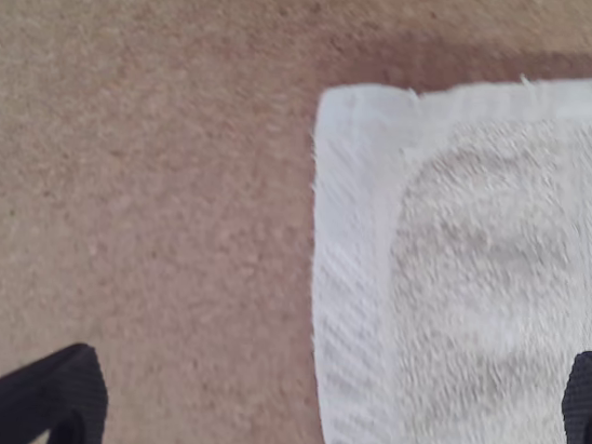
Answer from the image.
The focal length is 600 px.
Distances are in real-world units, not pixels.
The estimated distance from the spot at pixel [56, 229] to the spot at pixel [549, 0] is 13.4 cm.
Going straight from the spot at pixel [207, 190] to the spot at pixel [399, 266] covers 4.6 cm.
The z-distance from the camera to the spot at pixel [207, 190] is 13.1 cm.
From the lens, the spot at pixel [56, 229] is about 13.1 cm away.
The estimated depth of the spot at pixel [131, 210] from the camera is 13.1 cm.
